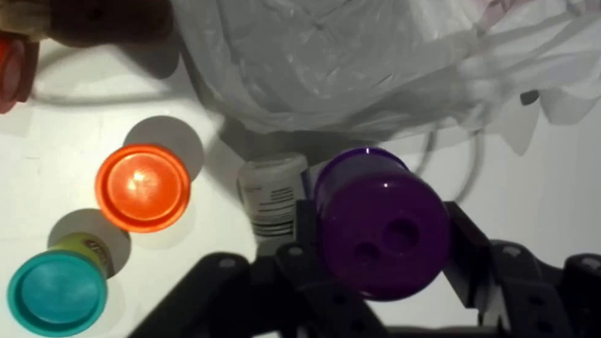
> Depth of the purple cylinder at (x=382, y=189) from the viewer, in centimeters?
14.4
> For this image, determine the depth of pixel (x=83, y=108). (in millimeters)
281
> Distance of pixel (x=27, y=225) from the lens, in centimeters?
28.7
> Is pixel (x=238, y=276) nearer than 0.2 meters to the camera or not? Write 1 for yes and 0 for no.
1
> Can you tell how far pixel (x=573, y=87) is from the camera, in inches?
10.8
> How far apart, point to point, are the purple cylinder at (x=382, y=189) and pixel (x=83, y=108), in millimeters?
218
